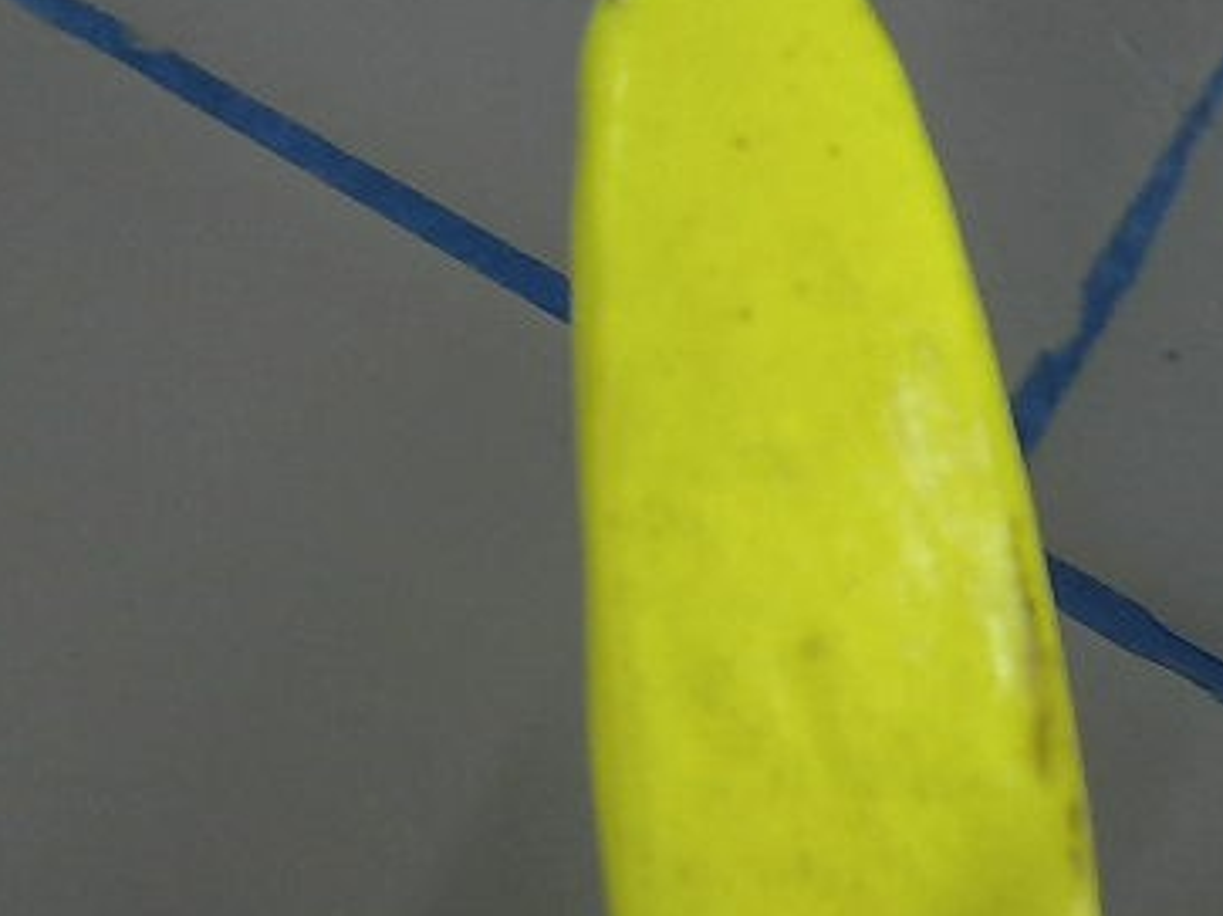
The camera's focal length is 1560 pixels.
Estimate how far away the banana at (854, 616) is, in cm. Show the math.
True size ~ 3.9 cm
Edge pixels: (588, 648), (1048, 594)
Size in pixels = sqrt((1048 - 588)**2 + (648 - 594)**2) = 463 px
Depth = focal length * true size / size in pixels = 1560 * 3.9 / 463 = 13.1 cm
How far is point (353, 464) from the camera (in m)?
0.392
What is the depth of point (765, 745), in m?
0.124
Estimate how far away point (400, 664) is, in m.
0.378
